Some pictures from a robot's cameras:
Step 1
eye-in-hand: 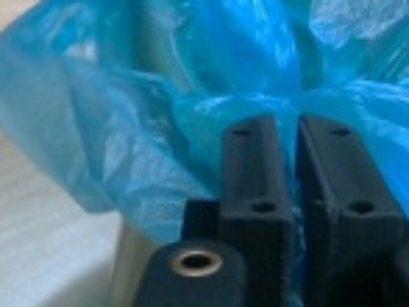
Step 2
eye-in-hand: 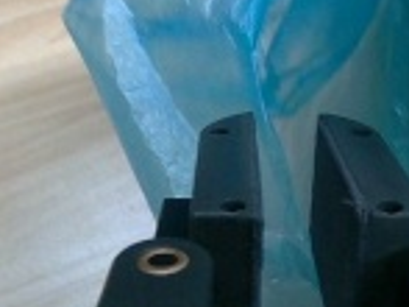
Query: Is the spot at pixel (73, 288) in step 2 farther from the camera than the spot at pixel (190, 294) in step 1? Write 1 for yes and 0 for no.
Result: 1
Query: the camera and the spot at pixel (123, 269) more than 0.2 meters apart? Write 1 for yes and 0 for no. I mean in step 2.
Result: 0
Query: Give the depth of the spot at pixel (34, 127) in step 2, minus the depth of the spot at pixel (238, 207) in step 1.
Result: 0.202 meters
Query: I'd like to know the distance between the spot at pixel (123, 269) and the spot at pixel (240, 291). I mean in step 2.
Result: about 0.017 meters
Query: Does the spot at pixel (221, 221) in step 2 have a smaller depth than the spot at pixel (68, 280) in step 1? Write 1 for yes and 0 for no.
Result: 1
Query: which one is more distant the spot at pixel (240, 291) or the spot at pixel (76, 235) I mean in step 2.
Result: the spot at pixel (76, 235)
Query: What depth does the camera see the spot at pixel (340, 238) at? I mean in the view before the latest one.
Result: about 0.078 meters
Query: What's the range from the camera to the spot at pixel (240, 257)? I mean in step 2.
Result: about 0.078 meters
